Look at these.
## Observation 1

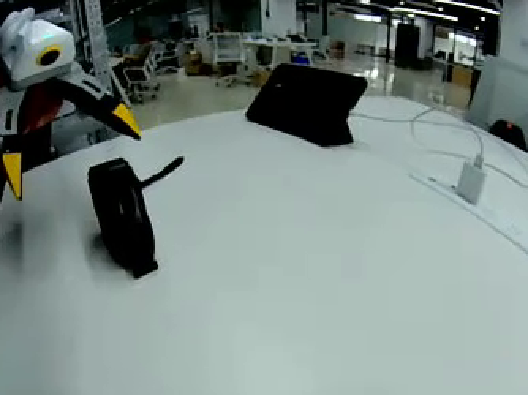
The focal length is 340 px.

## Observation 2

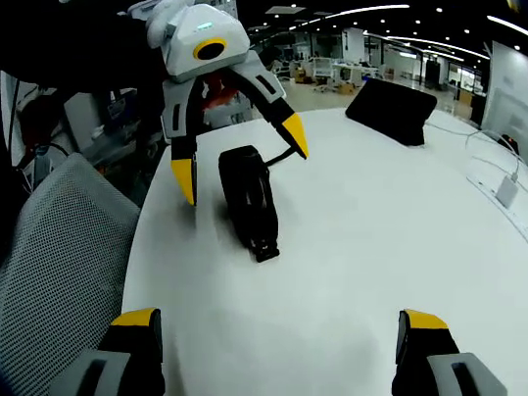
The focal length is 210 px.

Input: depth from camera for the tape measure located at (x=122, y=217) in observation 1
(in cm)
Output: about 27.6 cm
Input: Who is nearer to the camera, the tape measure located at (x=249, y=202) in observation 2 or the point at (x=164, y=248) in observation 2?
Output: the tape measure located at (x=249, y=202) in observation 2
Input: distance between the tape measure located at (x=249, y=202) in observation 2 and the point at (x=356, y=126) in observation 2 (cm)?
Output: about 36.7 cm
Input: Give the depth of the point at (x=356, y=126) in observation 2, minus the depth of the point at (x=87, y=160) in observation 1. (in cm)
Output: -12.4 cm
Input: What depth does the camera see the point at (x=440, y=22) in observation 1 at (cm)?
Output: about 464.6 cm
